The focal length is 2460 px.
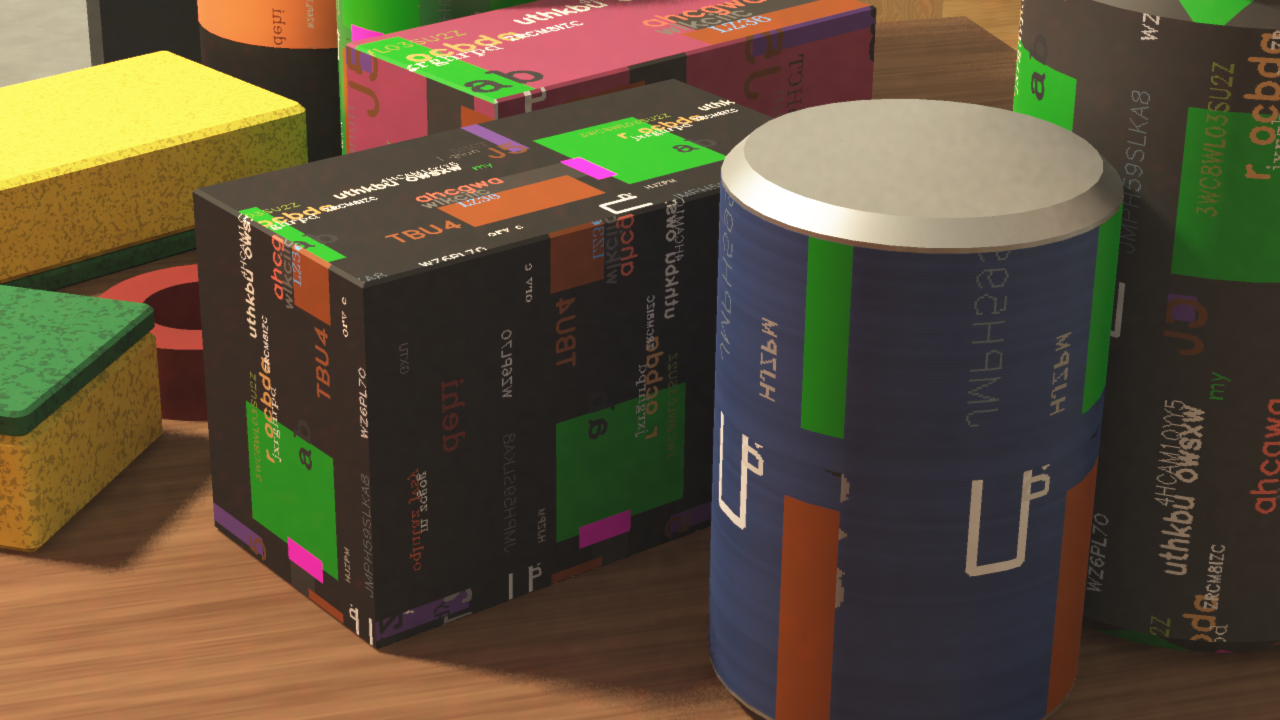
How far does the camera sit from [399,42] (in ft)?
2.065

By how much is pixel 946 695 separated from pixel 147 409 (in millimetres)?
218

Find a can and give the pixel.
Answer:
(907, 410)

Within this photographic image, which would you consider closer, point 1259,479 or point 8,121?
point 1259,479

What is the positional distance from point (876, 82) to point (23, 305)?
369mm

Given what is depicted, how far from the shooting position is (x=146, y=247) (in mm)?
690

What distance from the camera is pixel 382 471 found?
19.18 inches

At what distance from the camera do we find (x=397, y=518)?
0.494m

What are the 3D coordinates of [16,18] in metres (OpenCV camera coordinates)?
(-1.066, -0.584, 4.203)

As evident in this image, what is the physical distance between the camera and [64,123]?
696 millimetres

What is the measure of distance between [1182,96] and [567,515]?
0.157 meters

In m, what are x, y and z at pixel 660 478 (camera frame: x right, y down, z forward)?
(0.004, 0.026, 0.537)

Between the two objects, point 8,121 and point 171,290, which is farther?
point 8,121

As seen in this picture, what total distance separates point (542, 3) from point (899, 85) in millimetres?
221

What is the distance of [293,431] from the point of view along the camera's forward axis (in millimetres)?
507

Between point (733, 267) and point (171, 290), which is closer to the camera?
point (733, 267)

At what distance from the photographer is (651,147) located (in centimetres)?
54.3

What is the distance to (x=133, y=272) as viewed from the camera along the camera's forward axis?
687mm
